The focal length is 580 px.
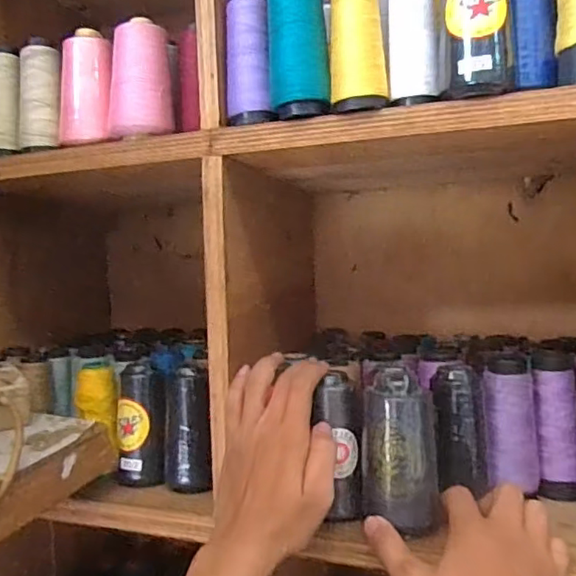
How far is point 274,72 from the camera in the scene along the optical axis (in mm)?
453

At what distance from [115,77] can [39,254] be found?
1.096 ft

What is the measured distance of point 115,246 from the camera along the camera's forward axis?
880 millimetres

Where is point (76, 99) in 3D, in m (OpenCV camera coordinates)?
(-0.203, -0.180, 0.529)

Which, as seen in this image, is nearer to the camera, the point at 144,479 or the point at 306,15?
the point at 306,15

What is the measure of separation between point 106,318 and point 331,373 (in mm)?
509

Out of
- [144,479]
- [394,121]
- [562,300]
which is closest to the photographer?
[394,121]

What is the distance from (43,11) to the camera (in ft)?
2.33

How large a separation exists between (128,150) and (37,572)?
0.51 metres

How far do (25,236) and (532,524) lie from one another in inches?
25.01

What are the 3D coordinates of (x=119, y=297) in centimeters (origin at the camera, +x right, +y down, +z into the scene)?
(-26.5, 1.4, 89.5)

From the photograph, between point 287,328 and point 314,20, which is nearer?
point 314,20

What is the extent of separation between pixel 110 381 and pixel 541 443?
1.330ft

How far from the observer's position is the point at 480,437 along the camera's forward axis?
49.8cm

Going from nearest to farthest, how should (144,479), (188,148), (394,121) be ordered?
(394,121) < (188,148) < (144,479)

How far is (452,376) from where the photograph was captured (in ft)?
1.61

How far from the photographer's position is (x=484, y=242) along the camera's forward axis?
0.74m

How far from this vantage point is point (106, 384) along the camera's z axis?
582 mm

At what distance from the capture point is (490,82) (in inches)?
15.95

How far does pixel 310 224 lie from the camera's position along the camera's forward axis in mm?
766

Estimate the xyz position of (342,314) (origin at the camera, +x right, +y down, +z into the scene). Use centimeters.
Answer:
(7.2, 3.4, 78.2)
